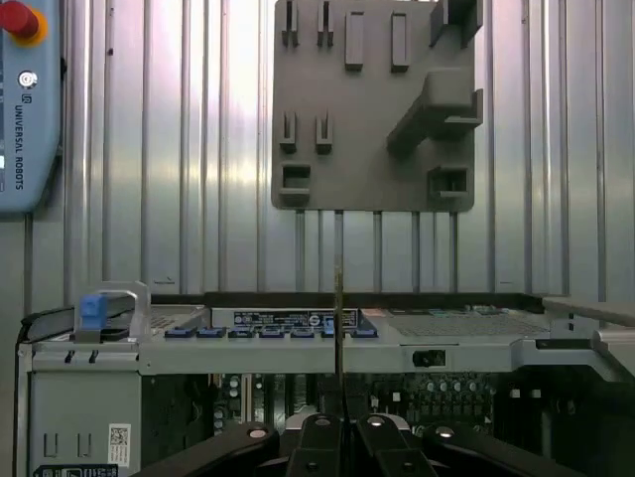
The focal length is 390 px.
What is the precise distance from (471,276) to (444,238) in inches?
1.91

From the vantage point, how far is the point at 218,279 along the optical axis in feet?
1.315

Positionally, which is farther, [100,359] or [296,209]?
[296,209]

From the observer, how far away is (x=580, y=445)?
33.4cm

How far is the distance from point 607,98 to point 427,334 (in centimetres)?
35.3

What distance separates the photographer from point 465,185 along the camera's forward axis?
0.367 metres

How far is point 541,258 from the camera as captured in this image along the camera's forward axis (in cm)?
40.8

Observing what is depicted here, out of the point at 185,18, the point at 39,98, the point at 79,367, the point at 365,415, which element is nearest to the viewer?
the point at 365,415

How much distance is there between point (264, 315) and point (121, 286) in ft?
0.493

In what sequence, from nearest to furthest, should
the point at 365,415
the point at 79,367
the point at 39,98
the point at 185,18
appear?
the point at 365,415 → the point at 79,367 → the point at 39,98 → the point at 185,18

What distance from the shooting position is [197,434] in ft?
1.133

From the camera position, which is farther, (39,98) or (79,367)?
(39,98)

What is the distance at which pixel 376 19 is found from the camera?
402 mm

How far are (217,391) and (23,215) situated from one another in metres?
0.266

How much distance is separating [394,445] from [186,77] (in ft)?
1.350

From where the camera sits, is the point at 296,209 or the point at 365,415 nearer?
the point at 365,415

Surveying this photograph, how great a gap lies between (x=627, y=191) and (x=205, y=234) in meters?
0.445

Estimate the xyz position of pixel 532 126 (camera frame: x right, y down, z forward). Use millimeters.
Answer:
(229, -124, 412)

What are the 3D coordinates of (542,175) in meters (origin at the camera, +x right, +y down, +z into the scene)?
(0.239, -0.073, 0.411)

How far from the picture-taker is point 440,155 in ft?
1.319

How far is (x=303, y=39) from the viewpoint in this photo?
1.317 ft

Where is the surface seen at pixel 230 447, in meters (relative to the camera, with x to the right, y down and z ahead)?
(-0.020, 0.048, 0.093)

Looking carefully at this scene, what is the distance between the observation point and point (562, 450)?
0.361m
